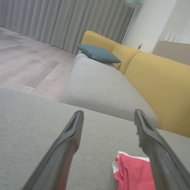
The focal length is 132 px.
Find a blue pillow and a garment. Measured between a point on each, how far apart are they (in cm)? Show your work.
Blue pillow: pixel (98, 54), depth: about 163.6 cm
Garment: pixel (134, 175), depth: about 22.4 cm
Offset in the image plane: about 74.8 cm
Depth offset = 163.6 - 22.4 = 141.2 cm
Distance = sqrt(offset in the image plane^2 + depth offset^2) = sqrt(74.8^2 + 141.2^2) = 159.8 cm
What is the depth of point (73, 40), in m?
3.409
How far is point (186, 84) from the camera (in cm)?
72.1
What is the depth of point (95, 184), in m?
0.225
